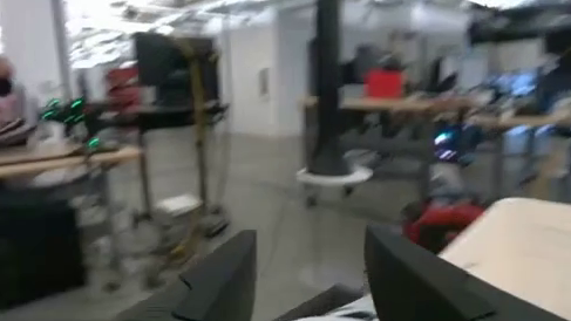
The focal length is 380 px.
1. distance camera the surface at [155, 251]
2.61 m
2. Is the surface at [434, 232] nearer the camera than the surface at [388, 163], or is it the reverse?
the surface at [434, 232]
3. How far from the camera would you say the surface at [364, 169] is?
2.05 m
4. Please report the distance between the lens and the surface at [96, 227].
2.64 m
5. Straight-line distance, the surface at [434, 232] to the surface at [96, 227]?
2.25 m
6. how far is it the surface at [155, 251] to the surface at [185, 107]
1.12 m
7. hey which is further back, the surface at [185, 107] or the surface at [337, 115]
the surface at [185, 107]
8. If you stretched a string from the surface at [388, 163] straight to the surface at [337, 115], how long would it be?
1.22 m
